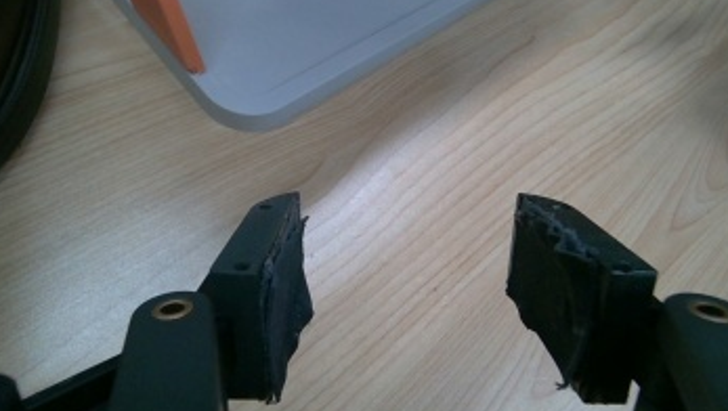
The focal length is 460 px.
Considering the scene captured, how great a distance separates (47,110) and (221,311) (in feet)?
0.467

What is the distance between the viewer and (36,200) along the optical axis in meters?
0.156

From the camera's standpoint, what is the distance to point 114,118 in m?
0.175

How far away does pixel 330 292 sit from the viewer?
0.173 metres

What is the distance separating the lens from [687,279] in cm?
22.8

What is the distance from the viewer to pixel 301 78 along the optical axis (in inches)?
7.66

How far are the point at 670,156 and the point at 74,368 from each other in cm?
30.2

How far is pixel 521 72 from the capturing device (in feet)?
0.820

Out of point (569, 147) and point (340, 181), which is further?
point (569, 147)

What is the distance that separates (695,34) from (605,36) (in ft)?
0.279

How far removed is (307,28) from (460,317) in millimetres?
144

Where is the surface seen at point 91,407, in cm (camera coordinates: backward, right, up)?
(-6.5, -4.0, -3.0)

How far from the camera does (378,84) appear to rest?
8.60 inches

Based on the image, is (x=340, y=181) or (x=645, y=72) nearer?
(x=340, y=181)

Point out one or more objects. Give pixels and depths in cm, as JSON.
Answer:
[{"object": "orange latch", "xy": [164, 19], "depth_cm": 16.7}]

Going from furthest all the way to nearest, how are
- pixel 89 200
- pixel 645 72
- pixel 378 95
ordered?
1. pixel 645 72
2. pixel 378 95
3. pixel 89 200

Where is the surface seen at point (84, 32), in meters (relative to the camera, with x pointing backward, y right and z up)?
(-0.184, -0.112, 0.070)

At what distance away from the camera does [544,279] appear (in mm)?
87
